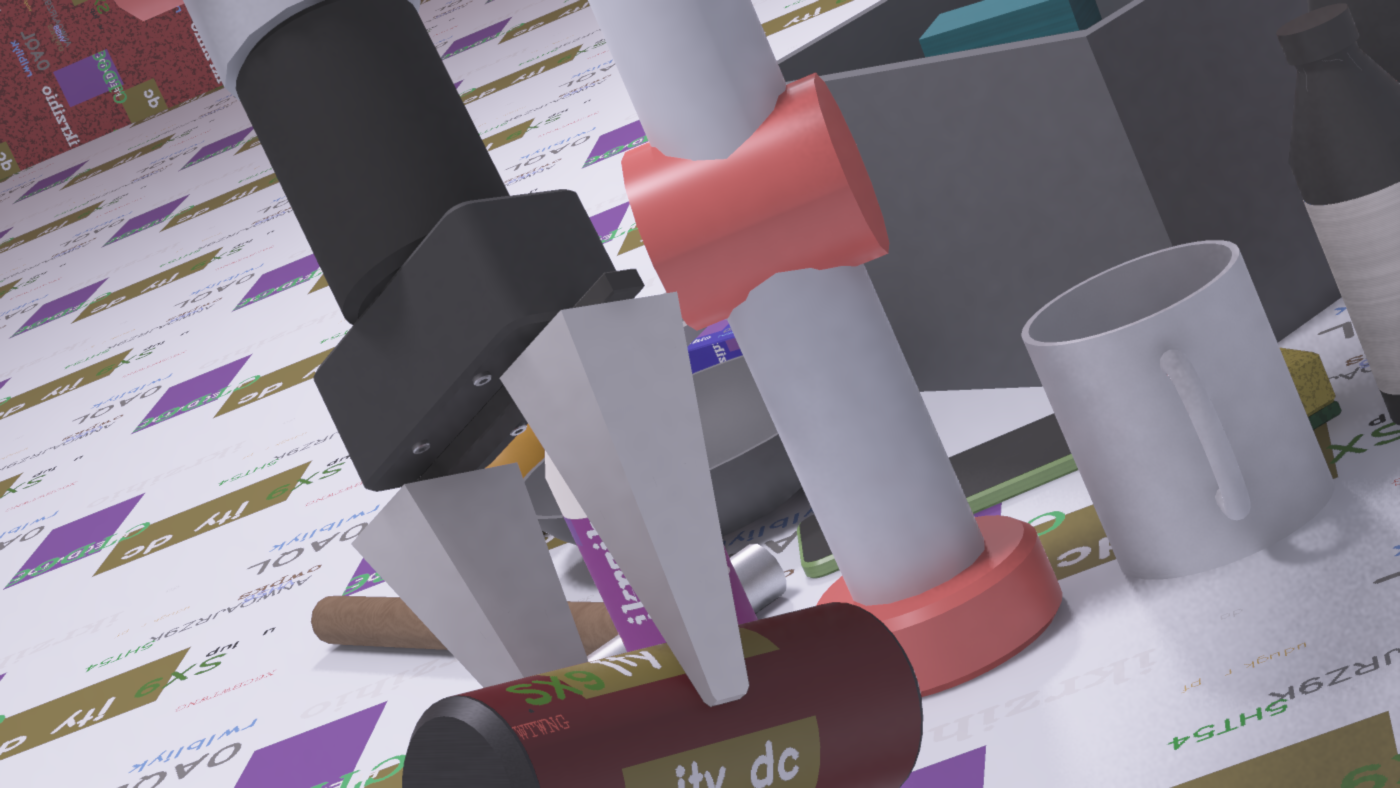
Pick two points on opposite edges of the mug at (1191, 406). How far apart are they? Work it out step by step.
True size ≈ 9.0 cm
Endpoints: (1072, 455), (1287, 368)
Apparent size = sqrt((1287 - 1072)^2 + (455 - 368)^2) = 232 px
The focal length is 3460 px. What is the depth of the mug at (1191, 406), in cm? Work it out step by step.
Distance = focal length * true size / apparent size = 3460 * 9.0 / 232 = 134.2 cm
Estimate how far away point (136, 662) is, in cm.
190.8
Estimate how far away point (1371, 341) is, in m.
1.396
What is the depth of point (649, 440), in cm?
85.0
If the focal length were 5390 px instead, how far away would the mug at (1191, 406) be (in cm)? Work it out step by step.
Distance = focal length * true size / apparent size = 5390 * 9.0 / 232 = 209.1 cm
